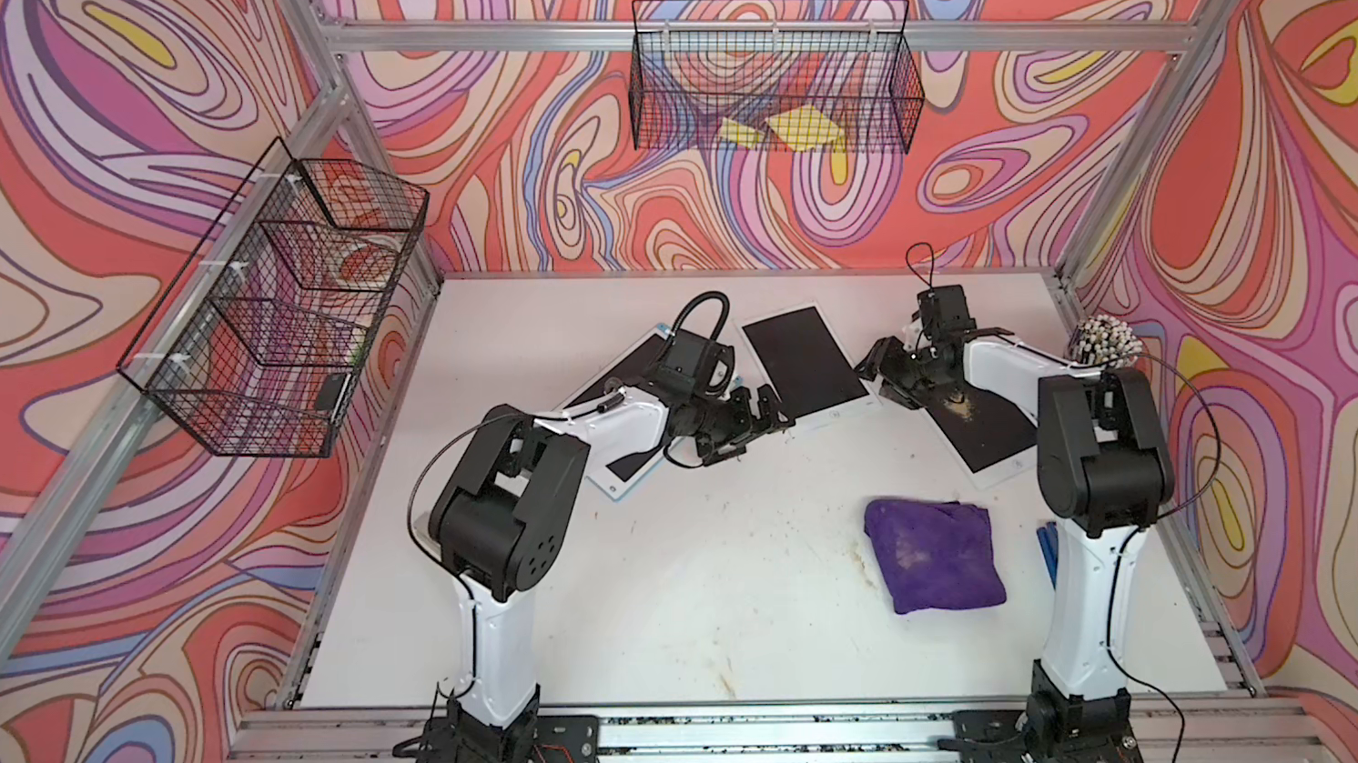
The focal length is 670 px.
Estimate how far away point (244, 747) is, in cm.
77.0
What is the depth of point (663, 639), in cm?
83.8
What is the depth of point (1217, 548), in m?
0.910
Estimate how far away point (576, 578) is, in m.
0.880
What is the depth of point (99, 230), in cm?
60.1
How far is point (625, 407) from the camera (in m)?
0.666
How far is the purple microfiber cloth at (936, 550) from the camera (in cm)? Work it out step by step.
Real span: about 15.6 cm
Opposite edges: (878, 556), (995, 545)
Span in the image = sqrt((995 - 878)^2 + (556 - 545)^2) = 118 px
Distance from the camera = focal length * real span / span in the image = 670 * 15.6 / 118 = 88.6 cm
